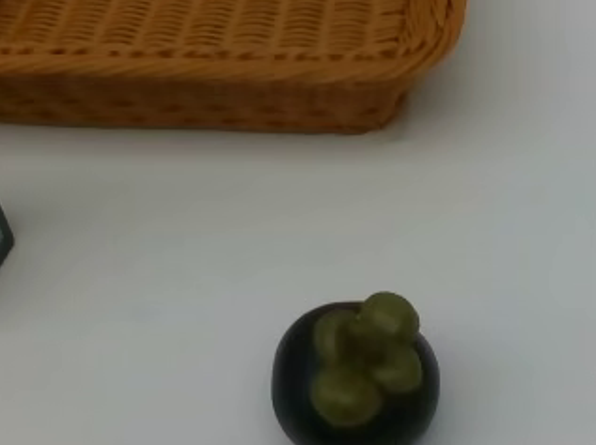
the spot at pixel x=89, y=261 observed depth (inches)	20.7
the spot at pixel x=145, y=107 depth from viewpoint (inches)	22.3
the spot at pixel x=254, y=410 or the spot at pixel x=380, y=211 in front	spot at pixel x=254, y=410
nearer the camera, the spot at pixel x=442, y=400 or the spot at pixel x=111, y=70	spot at pixel x=442, y=400
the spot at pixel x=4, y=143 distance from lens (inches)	23.2
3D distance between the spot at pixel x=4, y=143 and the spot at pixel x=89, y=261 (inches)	4.1
